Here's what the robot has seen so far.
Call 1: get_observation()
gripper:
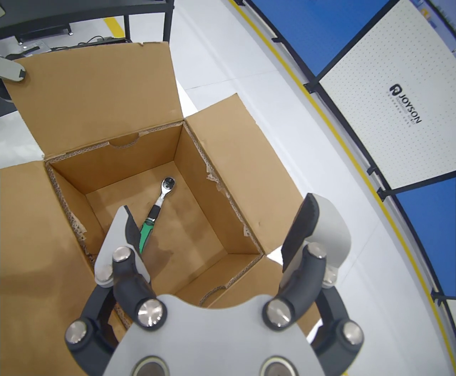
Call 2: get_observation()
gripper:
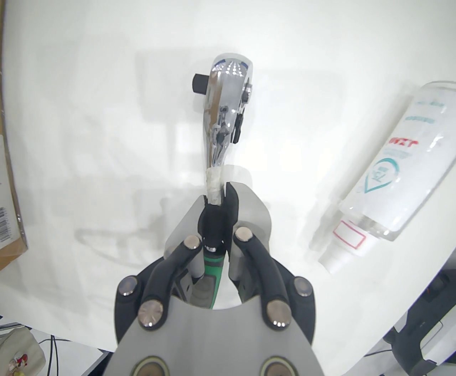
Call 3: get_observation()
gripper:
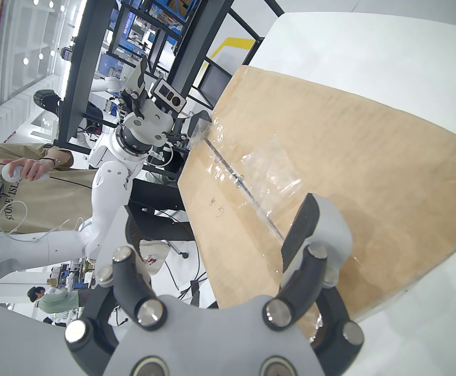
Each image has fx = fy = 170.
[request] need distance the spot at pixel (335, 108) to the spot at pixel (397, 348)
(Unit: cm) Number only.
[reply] 28.7
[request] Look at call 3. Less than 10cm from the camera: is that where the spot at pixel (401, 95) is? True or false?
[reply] False.
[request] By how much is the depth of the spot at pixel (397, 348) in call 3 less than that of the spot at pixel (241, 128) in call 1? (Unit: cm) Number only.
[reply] 14.8
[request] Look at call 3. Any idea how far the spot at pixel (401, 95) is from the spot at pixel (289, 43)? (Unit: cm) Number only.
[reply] 32.4
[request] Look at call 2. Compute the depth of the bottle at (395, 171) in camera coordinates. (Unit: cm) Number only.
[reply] 9.8
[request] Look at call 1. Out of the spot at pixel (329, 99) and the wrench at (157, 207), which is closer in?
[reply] wrench at (157, 207)
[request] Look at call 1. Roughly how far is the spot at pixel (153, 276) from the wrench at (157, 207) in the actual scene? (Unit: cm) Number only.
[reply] 14.5
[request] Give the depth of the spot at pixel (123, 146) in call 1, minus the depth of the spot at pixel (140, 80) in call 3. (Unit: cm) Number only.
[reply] 8.2
